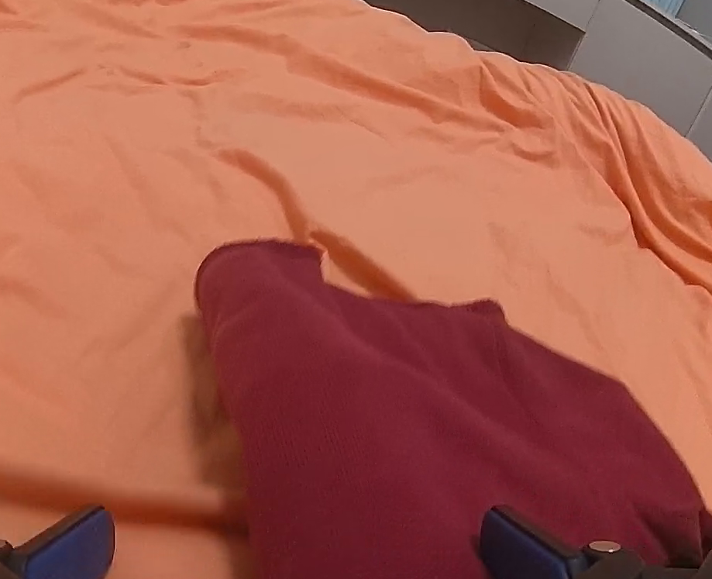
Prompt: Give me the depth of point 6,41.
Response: Approximately 0.51 meters

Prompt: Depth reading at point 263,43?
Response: Approximately 0.79 meters

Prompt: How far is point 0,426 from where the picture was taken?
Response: Approximately 0.18 meters

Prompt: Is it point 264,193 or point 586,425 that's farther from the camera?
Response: Point 264,193

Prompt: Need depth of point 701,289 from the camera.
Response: Approximately 0.66 meters

